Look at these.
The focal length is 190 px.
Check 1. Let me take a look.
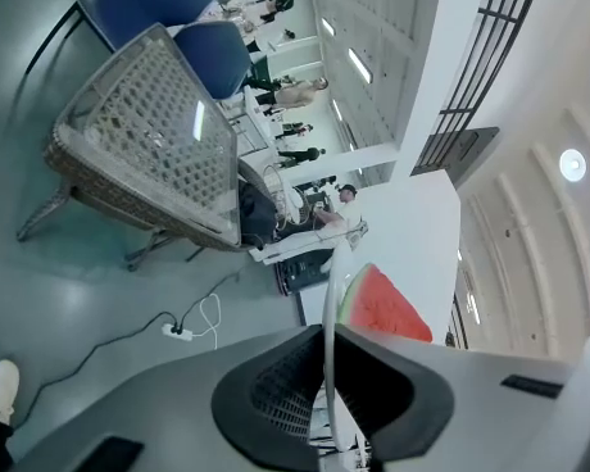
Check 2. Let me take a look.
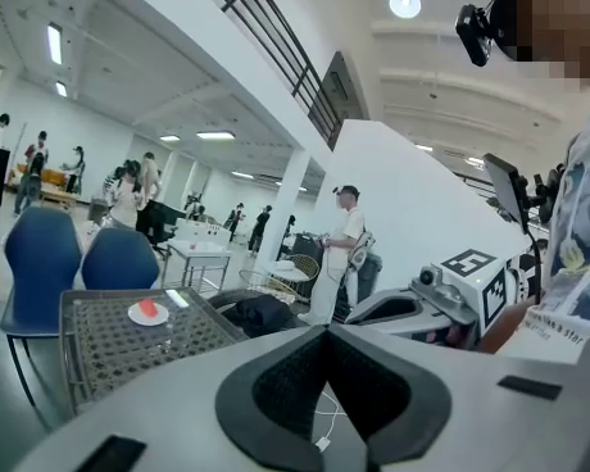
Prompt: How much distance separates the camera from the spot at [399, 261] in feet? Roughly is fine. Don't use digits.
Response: ten feet

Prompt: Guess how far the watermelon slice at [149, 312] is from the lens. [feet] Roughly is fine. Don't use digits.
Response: two feet

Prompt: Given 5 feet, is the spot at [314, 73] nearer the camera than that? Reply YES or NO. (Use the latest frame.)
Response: NO

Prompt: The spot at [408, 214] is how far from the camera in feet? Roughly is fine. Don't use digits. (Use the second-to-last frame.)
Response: eleven feet

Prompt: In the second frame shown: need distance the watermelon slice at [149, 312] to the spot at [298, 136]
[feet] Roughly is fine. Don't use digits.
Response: nine feet

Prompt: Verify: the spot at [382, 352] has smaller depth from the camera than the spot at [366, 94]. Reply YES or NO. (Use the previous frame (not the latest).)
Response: YES

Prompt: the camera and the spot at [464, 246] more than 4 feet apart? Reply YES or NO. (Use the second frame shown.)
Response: YES

